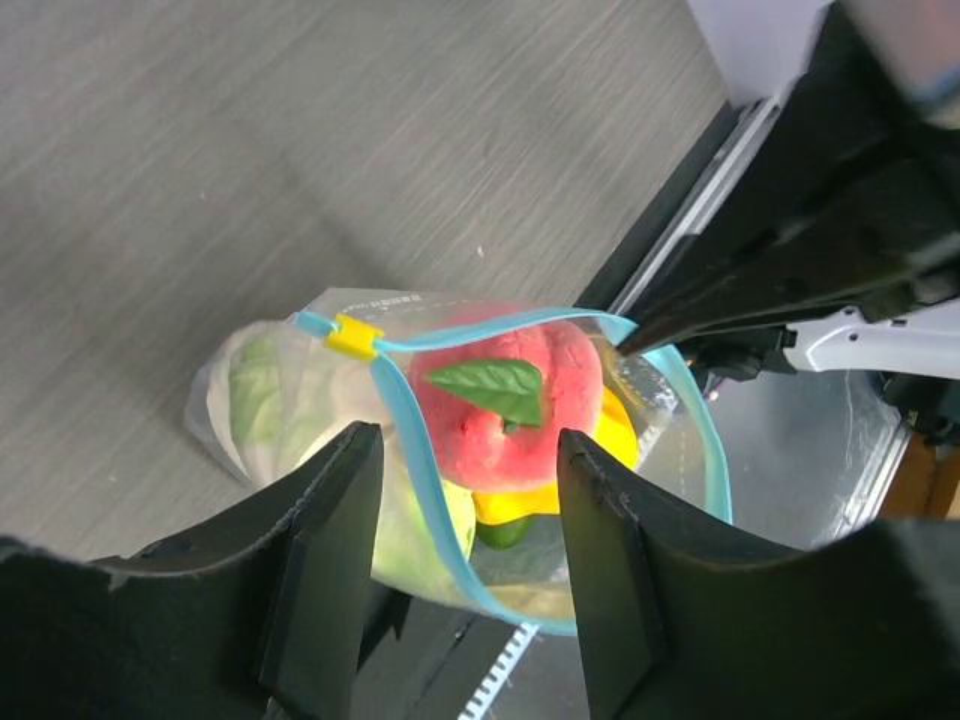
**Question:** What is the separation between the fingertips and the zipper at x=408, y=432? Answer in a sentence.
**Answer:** It's 1.1 inches.

